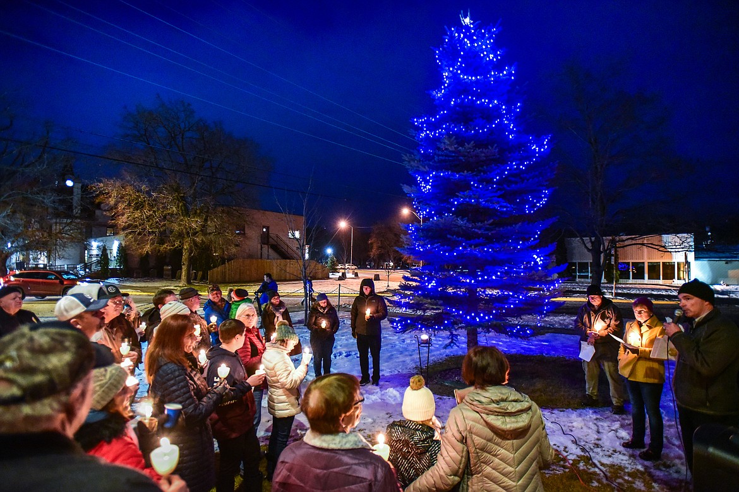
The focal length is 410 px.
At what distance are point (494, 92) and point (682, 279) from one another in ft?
156

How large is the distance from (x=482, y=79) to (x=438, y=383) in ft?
19.9

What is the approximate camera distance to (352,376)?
2.41 meters

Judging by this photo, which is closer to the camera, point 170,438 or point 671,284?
point 170,438

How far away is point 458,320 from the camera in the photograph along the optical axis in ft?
26.2

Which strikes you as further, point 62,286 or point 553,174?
point 62,286

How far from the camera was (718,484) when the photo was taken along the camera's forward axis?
2.49 meters

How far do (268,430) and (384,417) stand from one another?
170 cm

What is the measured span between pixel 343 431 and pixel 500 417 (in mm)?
1018

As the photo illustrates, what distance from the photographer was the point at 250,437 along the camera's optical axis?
3.92 m

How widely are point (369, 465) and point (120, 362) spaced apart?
3.74m

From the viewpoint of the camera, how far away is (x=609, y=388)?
24.2 feet

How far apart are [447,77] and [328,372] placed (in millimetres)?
6333

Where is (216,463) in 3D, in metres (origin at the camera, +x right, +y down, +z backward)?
(-1.80, 2.56, -4.78)

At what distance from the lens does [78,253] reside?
155 feet

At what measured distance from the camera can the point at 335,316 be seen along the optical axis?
300 inches

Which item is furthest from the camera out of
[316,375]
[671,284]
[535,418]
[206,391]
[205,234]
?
[671,284]

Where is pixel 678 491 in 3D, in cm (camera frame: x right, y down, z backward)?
(317, 253, -417)

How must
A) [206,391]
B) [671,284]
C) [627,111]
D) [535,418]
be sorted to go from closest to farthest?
[535,418] < [206,391] < [627,111] < [671,284]

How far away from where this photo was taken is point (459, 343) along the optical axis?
1213 centimetres

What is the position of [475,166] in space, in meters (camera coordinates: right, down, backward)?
(2.13, -1.61, -8.16)

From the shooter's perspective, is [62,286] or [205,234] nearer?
[62,286]

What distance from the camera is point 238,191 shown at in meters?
35.1
